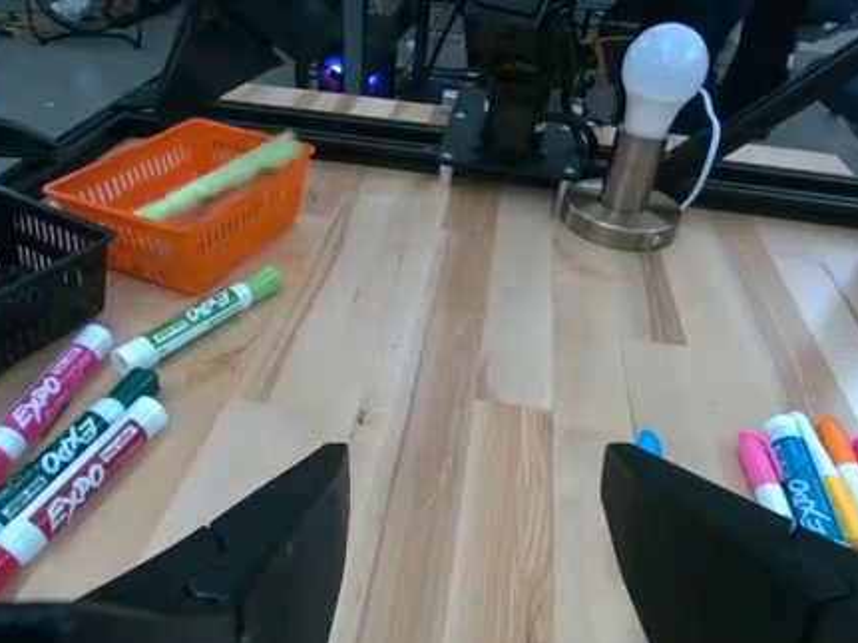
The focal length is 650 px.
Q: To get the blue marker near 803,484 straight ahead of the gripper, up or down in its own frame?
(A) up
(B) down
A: (B) down
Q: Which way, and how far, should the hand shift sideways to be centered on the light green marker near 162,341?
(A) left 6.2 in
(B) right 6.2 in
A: (A) left 6.2 in
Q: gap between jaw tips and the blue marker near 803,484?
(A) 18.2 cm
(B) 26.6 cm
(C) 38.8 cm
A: (B) 26.6 cm
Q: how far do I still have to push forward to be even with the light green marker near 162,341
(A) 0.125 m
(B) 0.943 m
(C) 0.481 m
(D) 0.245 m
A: (D) 0.245 m
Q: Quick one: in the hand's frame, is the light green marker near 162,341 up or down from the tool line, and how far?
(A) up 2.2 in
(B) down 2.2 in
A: (B) down 2.2 in
